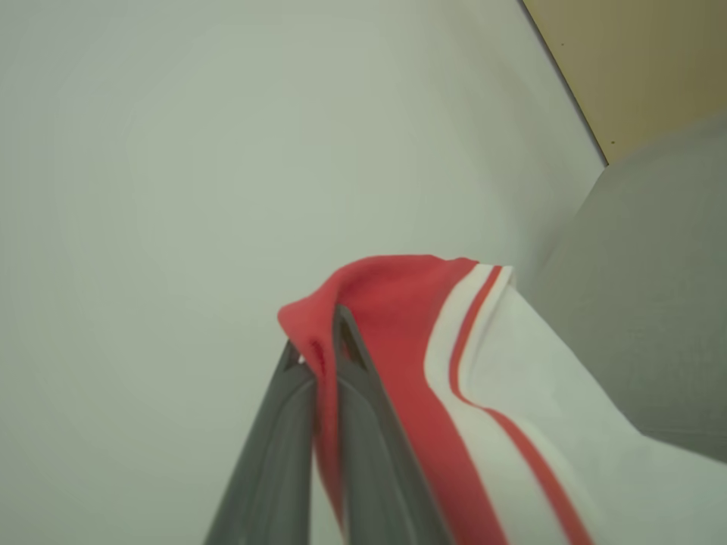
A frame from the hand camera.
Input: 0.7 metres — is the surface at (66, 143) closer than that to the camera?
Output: Yes
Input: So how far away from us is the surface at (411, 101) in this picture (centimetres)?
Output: 87.6 centimetres
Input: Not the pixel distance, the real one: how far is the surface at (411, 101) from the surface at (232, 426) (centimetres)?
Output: 77.8 centimetres
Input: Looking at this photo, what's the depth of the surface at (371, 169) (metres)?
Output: 0.781 metres
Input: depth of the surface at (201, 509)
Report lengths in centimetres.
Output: 49.7 centimetres
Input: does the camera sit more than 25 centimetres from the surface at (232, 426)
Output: Yes
